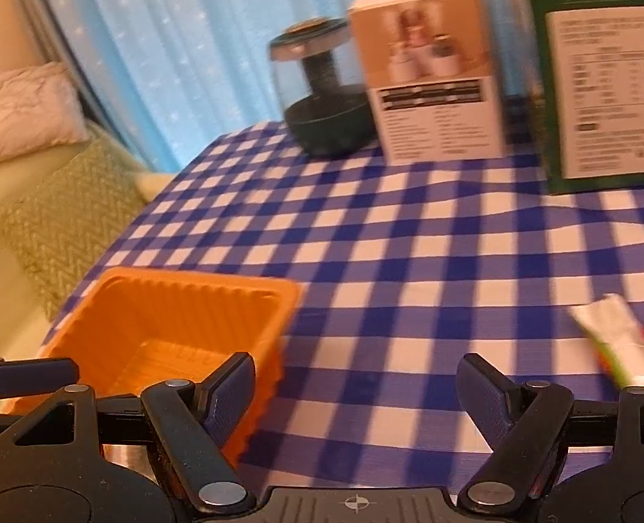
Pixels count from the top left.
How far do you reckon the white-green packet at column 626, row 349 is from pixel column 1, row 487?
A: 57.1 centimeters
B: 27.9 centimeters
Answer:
B
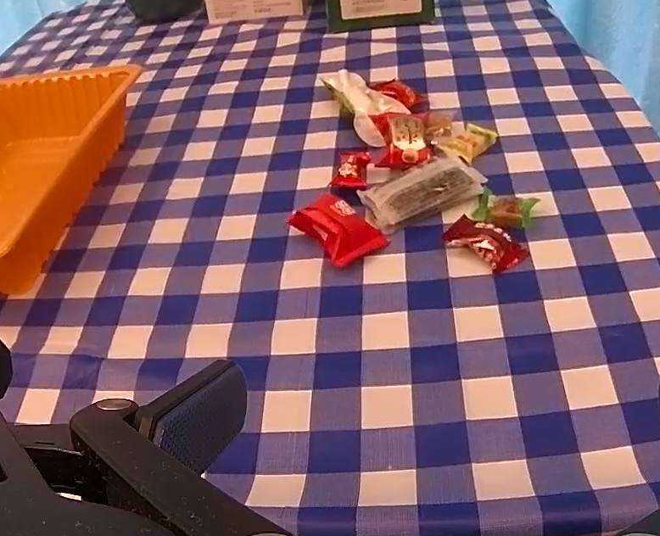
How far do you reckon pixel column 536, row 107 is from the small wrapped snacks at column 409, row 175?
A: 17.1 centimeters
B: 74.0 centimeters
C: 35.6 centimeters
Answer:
A
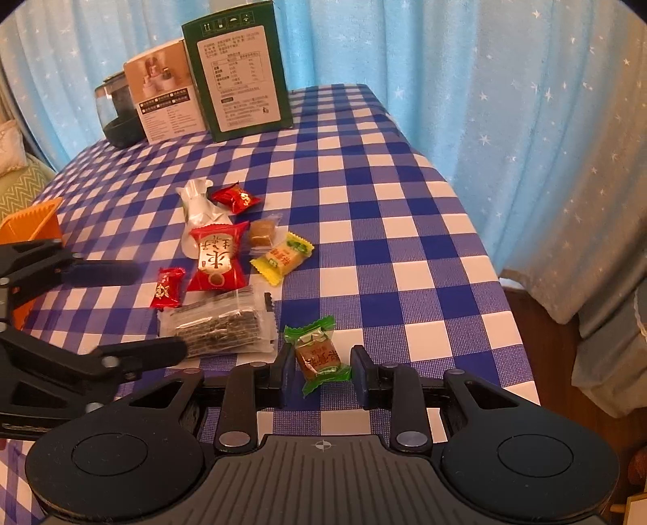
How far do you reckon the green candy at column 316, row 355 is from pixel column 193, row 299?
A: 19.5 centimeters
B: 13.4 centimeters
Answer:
B
